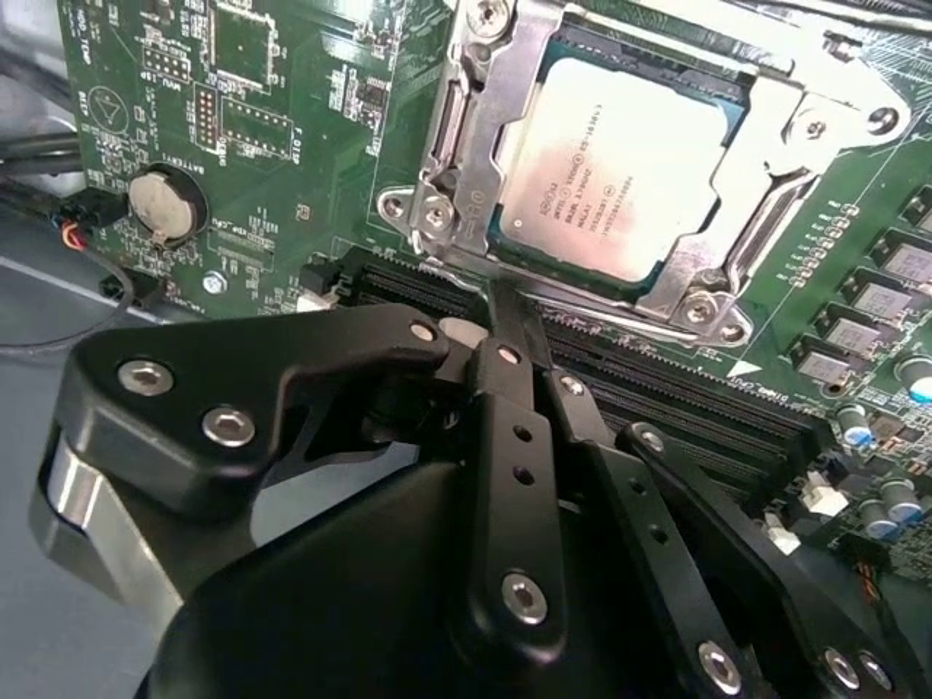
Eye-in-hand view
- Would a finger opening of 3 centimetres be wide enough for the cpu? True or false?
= false
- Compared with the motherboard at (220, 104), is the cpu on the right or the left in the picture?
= right
